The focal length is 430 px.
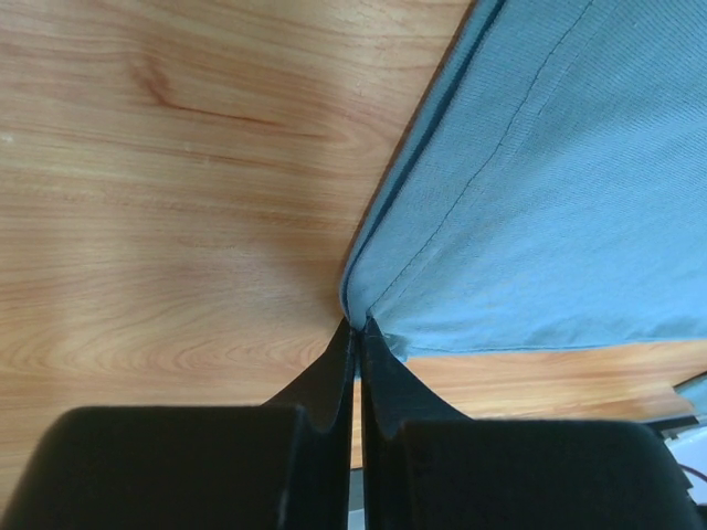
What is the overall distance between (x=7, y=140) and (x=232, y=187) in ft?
0.128

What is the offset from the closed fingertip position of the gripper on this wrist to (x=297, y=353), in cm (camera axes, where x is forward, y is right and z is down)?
(0.9, -2.2, 1.1)

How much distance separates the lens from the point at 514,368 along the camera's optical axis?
0.232 meters

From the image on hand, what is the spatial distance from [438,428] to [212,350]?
12.3 centimetres

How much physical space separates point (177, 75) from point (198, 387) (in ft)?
0.391

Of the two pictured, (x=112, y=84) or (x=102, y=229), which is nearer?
(x=112, y=84)

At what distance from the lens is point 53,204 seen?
8.6 centimetres

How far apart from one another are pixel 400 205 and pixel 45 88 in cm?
7.5

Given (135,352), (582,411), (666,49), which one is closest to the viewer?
(666,49)

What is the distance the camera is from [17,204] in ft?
0.274

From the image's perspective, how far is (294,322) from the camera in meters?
0.142

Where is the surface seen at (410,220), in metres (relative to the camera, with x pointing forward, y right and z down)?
(0.115, 0.013, -0.013)

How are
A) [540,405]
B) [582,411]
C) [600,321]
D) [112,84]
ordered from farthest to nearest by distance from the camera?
[582,411], [540,405], [600,321], [112,84]

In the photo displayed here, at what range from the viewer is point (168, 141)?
82 mm

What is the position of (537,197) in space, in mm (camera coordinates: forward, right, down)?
(120, 49, -20)

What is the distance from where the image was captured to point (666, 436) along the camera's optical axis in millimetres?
527

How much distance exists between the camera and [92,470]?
3.0 centimetres

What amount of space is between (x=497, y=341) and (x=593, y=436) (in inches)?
6.54

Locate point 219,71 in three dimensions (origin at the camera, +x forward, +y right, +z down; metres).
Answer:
(0.074, -0.024, -0.034)

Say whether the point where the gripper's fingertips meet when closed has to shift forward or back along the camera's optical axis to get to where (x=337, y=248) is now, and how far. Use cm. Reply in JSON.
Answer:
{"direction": "back", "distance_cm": 3.1}

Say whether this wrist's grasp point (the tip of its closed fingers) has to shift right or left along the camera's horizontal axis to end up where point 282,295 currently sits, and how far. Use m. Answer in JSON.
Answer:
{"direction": "left", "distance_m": 0.022}

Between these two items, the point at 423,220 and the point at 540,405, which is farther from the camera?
the point at 540,405

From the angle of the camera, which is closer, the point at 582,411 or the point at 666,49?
the point at 666,49

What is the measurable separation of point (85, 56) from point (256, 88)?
0.027 meters

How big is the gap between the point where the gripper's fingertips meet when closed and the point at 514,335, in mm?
81

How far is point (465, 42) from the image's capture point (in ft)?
0.264

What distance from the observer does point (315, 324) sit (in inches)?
5.72
